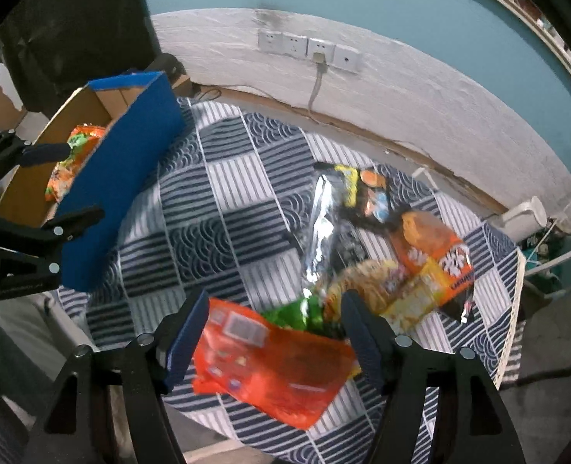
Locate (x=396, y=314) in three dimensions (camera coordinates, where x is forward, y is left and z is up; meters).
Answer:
(0.207, -0.110, -0.081)

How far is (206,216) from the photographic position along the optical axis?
0.284 metres

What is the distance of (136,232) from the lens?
0.257 meters

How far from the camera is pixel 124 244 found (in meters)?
0.250

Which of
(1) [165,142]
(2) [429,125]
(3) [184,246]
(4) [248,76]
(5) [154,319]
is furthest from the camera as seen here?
(4) [248,76]

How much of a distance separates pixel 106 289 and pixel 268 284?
20.2 centimetres

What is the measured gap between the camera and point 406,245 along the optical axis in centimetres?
22.8

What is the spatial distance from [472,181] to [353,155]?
2.526 feet

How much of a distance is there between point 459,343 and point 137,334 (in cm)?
41.4

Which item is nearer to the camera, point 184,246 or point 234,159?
point 184,246

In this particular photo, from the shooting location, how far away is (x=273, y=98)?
0.828 metres

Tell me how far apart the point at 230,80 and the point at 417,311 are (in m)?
0.978

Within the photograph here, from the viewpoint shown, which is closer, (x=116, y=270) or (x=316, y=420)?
(x=316, y=420)

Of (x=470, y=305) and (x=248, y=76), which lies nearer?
(x=470, y=305)

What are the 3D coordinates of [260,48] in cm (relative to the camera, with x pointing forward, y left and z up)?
(62.8, 7.7, 62.0)

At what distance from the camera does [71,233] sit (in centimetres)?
11.1

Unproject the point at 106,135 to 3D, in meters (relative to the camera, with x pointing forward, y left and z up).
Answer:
(0.193, 0.196, 0.108)

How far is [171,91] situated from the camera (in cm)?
27.4

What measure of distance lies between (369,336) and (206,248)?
9.16 inches

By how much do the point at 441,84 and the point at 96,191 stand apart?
2.699 ft

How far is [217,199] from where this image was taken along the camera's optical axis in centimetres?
29.2

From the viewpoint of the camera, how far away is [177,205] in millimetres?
276

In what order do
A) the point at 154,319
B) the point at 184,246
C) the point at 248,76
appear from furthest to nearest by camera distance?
the point at 248,76
the point at 184,246
the point at 154,319
